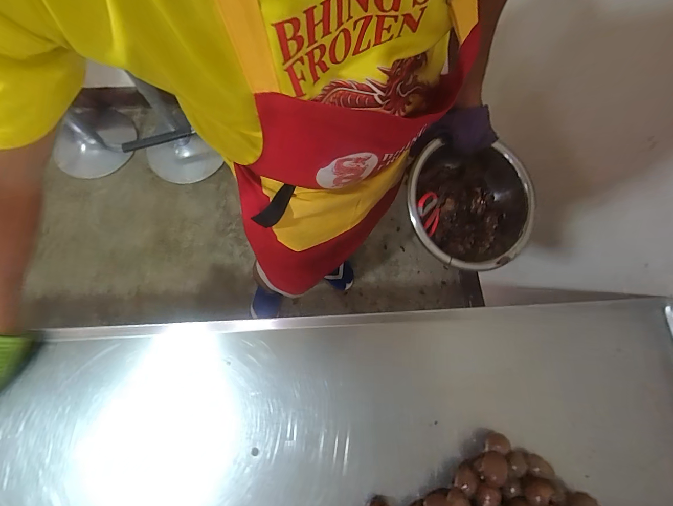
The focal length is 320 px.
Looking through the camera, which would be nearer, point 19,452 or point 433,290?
point 19,452

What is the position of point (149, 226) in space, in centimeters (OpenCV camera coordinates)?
(-81.6, -11.7, 140.3)

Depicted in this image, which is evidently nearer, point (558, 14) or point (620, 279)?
point (620, 279)

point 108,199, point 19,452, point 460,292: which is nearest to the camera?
point 19,452

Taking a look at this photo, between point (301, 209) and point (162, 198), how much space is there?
3.808 feet

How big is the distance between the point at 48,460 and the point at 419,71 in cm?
72.9

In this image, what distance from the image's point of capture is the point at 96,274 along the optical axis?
1.32 m

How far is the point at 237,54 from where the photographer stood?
9.15 inches

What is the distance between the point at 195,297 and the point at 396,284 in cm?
81.6

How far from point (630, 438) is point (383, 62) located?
83.9 centimetres

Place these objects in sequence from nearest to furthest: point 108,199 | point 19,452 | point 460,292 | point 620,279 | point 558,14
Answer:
point 19,452
point 620,279
point 558,14
point 460,292
point 108,199

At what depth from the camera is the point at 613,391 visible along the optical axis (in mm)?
664

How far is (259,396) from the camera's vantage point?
510 millimetres

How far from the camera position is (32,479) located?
18.15 inches

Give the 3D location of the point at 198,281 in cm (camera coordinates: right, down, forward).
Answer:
(-57.1, 11.7, 132.6)

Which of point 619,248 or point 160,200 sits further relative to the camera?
point 160,200

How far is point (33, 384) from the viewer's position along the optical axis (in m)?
0.49

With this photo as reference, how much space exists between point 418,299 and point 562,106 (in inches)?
31.69

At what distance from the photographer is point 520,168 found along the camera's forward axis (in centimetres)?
65.1

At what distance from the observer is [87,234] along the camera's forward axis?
1368mm

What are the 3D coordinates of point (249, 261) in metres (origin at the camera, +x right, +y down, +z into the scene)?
(-0.364, 0.037, 1.342)

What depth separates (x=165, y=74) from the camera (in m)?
0.23

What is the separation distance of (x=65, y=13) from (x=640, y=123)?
2.681ft
